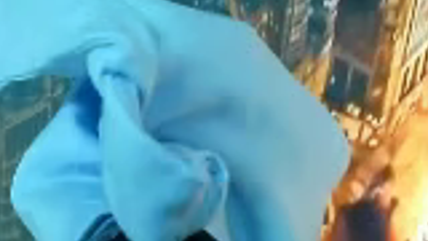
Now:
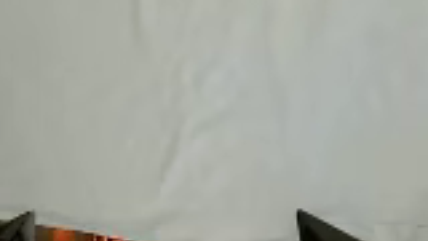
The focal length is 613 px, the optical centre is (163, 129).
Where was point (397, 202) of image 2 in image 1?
out of view
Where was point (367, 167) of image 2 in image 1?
out of view
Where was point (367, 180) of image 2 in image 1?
out of view
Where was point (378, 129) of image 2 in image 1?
out of view
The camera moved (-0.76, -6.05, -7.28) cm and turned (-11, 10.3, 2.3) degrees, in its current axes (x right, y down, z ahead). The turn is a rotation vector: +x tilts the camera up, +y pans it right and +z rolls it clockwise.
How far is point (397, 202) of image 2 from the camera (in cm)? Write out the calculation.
Same point in image 1: out of view, so can't triangulate
Estimated depth ≈ 39.1 cm
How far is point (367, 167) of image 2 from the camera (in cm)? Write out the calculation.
Same point in image 1: out of view, so can't triangulate
Estimated depth ≈ 40.3 cm
